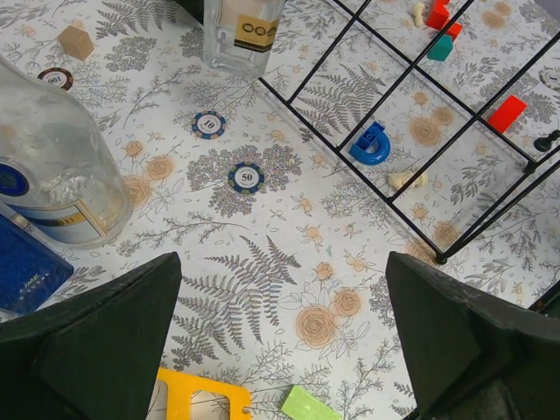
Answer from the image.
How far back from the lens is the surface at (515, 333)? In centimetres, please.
About 6.8 centimetres

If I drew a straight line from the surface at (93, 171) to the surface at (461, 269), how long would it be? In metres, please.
About 0.378 metres

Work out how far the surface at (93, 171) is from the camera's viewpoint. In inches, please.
About 11.5 inches

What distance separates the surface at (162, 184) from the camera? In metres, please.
About 0.413 metres

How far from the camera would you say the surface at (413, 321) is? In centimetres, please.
About 11.9 centimetres

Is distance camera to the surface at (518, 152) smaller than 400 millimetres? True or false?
False

